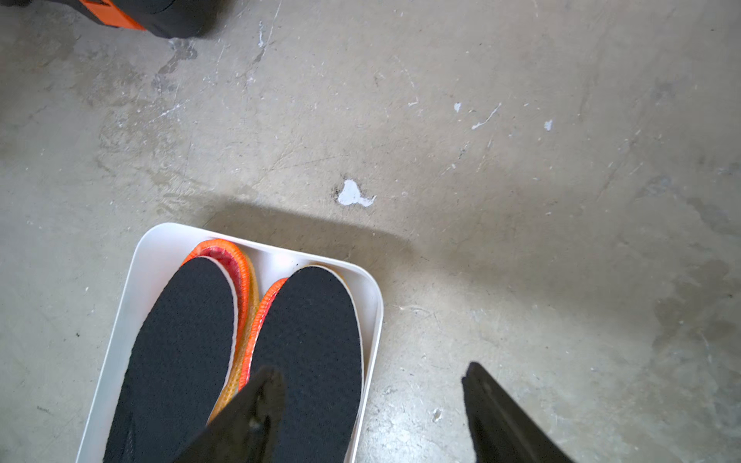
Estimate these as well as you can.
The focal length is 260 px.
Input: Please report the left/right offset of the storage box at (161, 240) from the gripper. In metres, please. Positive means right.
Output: -0.156
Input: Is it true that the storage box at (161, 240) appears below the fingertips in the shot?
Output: no
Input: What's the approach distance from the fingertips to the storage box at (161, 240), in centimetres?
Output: 10.6
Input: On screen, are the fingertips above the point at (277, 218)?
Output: no
